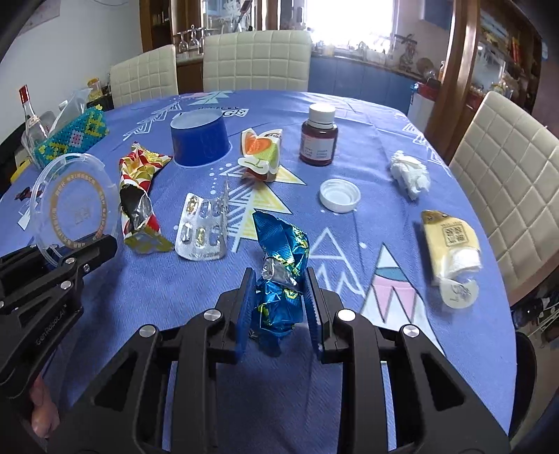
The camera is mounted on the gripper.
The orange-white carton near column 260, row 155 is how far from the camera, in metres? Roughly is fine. 0.21 metres.
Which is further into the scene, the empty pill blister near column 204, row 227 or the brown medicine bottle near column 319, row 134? The brown medicine bottle.
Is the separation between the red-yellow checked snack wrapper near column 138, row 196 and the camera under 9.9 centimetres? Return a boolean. False
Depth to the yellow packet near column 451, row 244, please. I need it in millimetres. 141 millimetres.
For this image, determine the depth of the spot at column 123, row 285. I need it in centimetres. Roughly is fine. 14 centimetres.
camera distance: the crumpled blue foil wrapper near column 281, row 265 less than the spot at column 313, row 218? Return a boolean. True
